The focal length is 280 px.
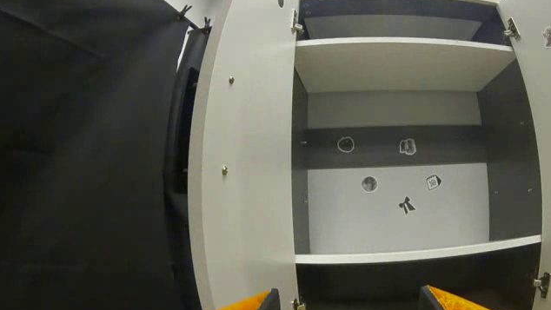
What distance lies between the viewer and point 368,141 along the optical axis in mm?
675

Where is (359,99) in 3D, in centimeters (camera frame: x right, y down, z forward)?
(21.6, -17.1, 70.0)

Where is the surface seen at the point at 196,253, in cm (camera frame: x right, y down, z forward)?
(-6.7, 8.5, 20.1)

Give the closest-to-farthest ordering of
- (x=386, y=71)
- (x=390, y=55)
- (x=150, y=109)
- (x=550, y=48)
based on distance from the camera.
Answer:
(x=550, y=48) < (x=390, y=55) < (x=386, y=71) < (x=150, y=109)

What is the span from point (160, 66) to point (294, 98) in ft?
2.420

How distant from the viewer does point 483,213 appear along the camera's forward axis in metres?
0.559

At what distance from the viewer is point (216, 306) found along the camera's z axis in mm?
195

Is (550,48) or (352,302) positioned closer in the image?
(550,48)

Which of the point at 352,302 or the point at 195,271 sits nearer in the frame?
the point at 195,271

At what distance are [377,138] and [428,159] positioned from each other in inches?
5.74

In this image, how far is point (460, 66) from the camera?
1.663ft

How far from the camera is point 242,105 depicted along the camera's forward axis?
294 millimetres

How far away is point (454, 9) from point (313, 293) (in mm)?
908

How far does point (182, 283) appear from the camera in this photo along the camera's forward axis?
0.901 metres

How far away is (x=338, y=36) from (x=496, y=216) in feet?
2.308

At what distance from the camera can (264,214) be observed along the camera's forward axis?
0.339 metres

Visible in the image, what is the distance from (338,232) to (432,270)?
0.273 m

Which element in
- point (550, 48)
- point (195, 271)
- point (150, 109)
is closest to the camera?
point (195, 271)

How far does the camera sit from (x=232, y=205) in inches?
10.23

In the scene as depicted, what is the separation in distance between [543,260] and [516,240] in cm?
8.5

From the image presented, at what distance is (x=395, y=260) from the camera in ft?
1.184

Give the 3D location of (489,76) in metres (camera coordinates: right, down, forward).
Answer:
(0.513, -0.241, 0.516)

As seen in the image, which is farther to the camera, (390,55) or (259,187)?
(390,55)
